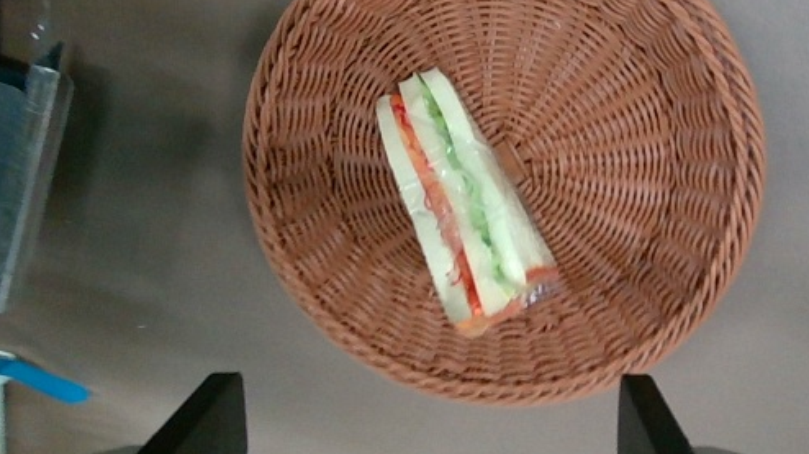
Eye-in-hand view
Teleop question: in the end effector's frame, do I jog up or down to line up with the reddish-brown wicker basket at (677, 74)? up
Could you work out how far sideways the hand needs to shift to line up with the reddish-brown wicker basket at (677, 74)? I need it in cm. 12.1 centimetres to the right
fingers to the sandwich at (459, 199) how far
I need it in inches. 6.6 inches
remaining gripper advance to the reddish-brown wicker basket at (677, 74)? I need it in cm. 20.6 centimetres
